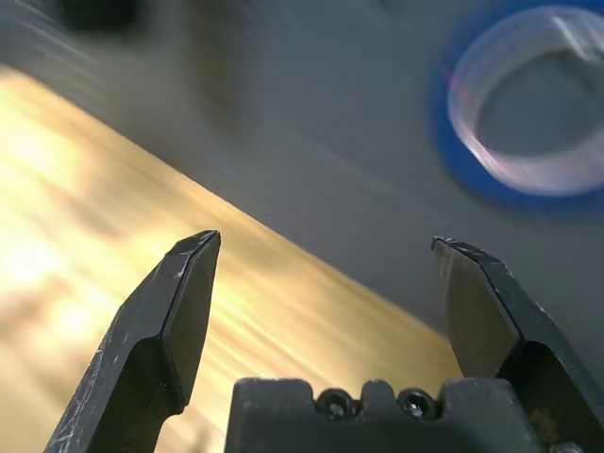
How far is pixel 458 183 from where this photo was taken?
24.8 cm

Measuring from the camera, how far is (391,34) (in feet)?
0.702

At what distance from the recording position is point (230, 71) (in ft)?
0.975

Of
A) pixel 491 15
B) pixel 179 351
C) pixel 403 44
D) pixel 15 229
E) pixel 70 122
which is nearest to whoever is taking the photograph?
pixel 179 351

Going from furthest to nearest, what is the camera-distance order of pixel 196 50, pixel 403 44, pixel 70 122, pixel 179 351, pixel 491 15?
pixel 70 122, pixel 196 50, pixel 403 44, pixel 491 15, pixel 179 351

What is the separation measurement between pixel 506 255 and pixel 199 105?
0.930 ft

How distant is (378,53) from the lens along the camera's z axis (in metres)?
0.224

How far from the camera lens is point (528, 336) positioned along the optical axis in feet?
0.253

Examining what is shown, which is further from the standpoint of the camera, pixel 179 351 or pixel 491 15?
pixel 491 15

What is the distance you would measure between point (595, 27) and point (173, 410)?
0.722 ft

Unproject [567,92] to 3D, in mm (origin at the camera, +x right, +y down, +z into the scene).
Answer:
(136, -66, 182)

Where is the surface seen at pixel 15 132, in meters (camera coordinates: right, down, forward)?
(-0.343, -0.116, 0.458)

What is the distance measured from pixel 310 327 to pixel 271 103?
195 mm

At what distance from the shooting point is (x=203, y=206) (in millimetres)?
417

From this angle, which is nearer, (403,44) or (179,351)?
(179,351)

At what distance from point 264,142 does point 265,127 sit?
1.5cm

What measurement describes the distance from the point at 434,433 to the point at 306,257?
13.12 inches

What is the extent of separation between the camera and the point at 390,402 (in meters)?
0.058

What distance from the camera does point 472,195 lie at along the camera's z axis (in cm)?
24.8

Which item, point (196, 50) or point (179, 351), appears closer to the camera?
point (179, 351)

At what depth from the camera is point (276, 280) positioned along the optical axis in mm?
364

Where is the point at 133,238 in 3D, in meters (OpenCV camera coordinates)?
(-0.162, 0.012, 0.377)

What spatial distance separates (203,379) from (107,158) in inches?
11.78
